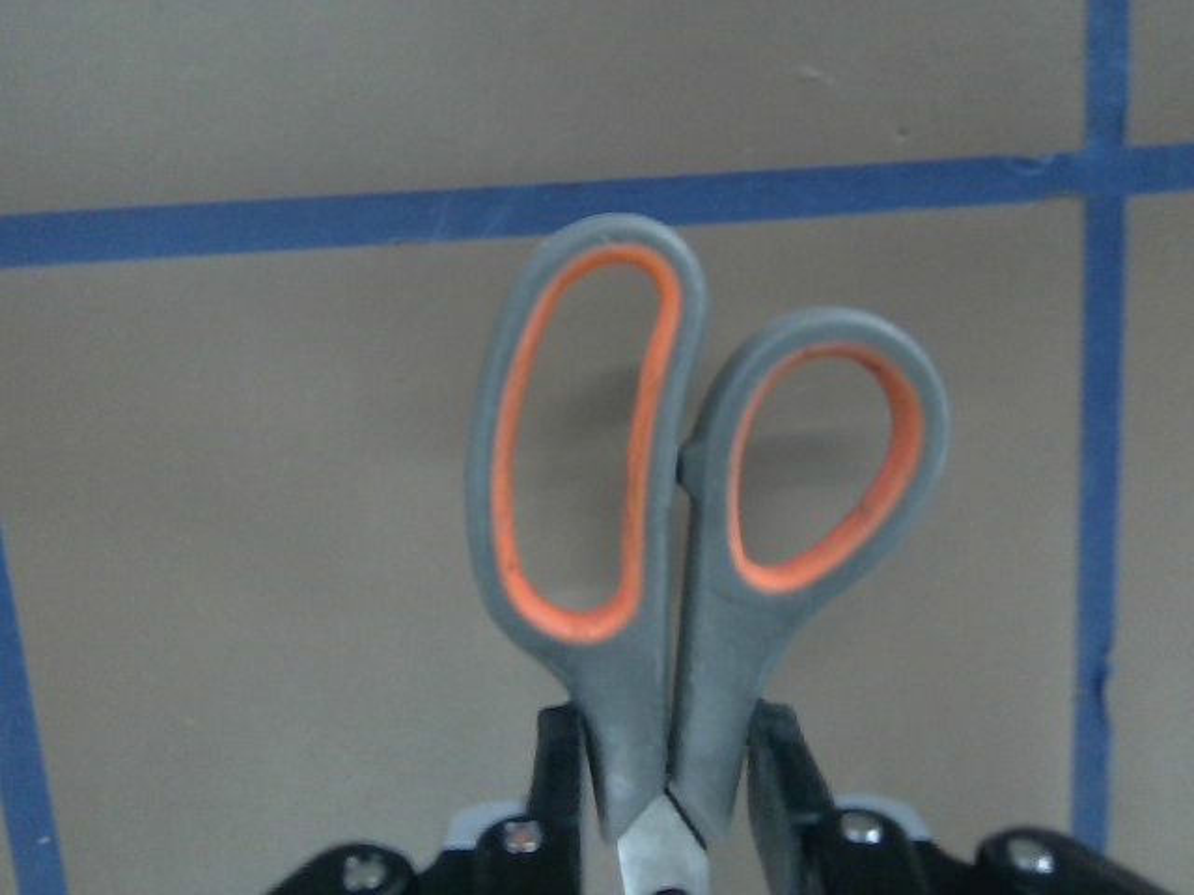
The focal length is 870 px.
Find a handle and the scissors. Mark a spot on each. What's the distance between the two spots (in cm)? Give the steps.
Handle: pixel (607, 651), depth ≈ 14.0 cm
Scissors: pixel (665, 756), depth ≈ 14.5 cm
Difference in the image plane ≈ 2.1 cm
Depth difference = 14.5 − 14.0 = 0.5 cm
Total distance = √(difference in the image plane² + depth difference²) = √(2.1² + 0.5²) = 2.2 cm
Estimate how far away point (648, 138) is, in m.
0.17
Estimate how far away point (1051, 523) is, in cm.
19.2
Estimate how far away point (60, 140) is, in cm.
16.1
